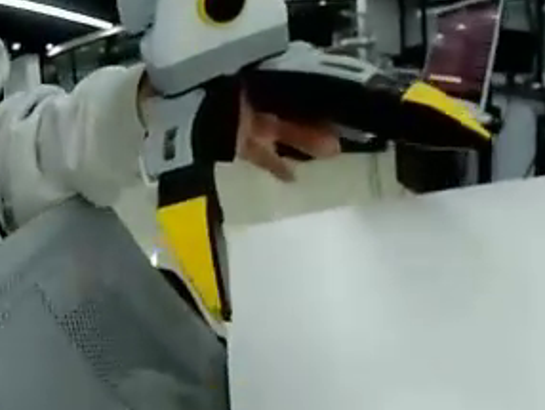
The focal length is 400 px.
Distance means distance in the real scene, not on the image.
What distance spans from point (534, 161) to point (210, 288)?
2.199m

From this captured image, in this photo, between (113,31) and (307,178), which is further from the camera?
(113,31)

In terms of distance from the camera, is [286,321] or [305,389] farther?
[286,321]

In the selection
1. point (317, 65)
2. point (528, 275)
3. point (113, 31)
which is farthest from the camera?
point (113, 31)

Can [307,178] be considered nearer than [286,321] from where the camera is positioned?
No

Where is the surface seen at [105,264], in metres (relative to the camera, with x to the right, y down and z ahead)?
(-0.134, 0.042, 0.296)

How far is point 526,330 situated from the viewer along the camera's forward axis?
0.939ft

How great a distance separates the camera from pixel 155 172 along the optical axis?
7.05 inches

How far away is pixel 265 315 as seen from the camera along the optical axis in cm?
39.3

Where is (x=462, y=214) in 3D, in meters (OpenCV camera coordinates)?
(0.269, 0.012, 0.529)

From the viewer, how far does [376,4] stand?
4.519 m

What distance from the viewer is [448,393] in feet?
0.821

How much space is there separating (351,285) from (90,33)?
556.1 centimetres

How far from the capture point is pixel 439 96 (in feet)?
0.597

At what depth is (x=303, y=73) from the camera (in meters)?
0.204

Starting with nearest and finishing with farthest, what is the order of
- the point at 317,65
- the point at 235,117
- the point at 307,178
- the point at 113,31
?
the point at 317,65 → the point at 235,117 → the point at 307,178 → the point at 113,31

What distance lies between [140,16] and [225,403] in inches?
11.72

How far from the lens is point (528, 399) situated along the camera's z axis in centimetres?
22.1

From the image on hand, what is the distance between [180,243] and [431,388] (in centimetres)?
21.9

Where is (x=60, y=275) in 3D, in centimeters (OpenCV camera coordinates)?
(-15.3, 4.3, 25.3)

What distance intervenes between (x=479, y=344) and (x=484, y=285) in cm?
9.7

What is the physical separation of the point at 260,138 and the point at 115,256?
0.154 metres

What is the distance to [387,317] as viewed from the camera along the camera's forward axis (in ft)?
1.150
